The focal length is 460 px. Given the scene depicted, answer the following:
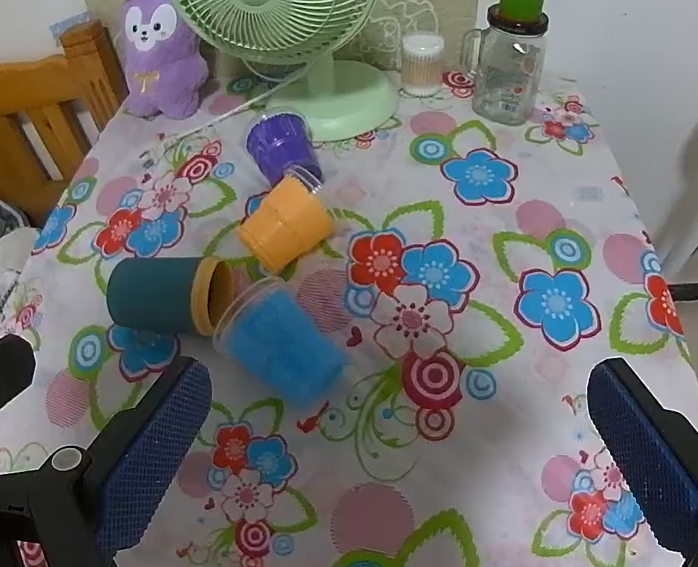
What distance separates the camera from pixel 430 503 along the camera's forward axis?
300 mm

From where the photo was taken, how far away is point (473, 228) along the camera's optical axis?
1.435 feet

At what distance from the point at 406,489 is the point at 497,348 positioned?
13.8 centimetres

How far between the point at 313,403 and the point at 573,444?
0.207 m

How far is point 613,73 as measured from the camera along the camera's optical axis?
0.582 meters

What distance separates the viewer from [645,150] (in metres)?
0.697

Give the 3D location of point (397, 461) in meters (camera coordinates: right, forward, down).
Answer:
(0.033, 0.321, 0.134)

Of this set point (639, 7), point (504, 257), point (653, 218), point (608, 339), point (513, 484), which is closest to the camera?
point (513, 484)

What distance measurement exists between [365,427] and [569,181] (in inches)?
13.71

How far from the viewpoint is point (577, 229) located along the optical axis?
42.4cm

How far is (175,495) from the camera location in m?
0.315

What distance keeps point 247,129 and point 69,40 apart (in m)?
0.356

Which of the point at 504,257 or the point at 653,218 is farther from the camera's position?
the point at 653,218

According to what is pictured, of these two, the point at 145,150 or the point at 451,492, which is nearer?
the point at 451,492

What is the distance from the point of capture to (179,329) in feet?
1.219

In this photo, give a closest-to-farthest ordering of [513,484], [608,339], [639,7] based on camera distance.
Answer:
[513,484] < [608,339] < [639,7]

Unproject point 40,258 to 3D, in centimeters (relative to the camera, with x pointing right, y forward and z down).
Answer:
(-38.3, 46.9, -1.8)

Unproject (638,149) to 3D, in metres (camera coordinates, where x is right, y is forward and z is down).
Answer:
(0.538, 0.696, -0.240)

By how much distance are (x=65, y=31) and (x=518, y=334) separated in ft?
2.513

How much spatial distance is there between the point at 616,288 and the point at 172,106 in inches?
23.85

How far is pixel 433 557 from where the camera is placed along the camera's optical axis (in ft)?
0.907

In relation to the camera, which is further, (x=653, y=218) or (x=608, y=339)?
(x=653, y=218)

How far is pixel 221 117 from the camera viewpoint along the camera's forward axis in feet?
1.916
